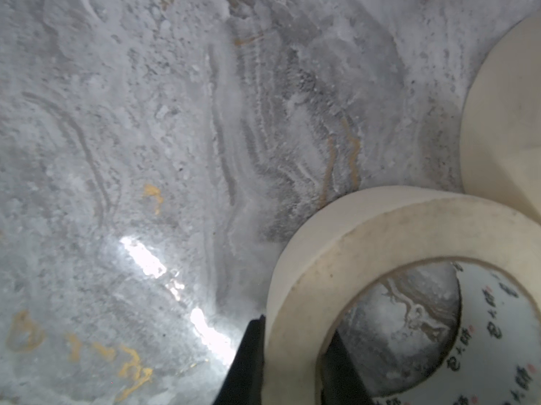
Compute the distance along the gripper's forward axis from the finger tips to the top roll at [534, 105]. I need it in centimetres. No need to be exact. Still 2 cm.
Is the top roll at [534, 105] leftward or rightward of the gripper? Right, that's it.
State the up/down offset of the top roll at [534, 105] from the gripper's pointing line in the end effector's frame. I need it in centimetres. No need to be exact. Go 8 cm up.
